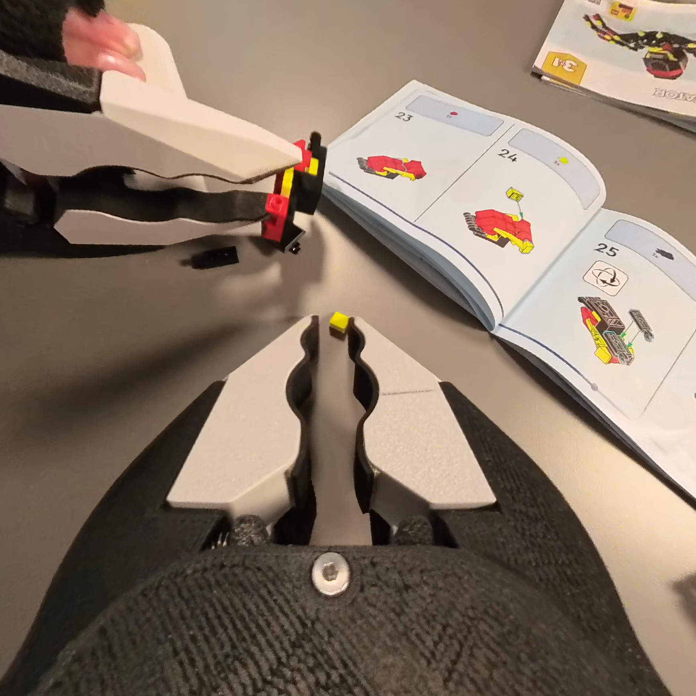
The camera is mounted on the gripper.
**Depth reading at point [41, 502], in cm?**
12.4

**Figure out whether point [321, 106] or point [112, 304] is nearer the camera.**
point [112, 304]

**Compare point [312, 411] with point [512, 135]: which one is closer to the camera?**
point [312, 411]

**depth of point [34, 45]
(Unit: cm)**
8.7

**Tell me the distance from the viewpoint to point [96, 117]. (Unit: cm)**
9.0

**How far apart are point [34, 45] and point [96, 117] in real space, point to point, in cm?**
2.5

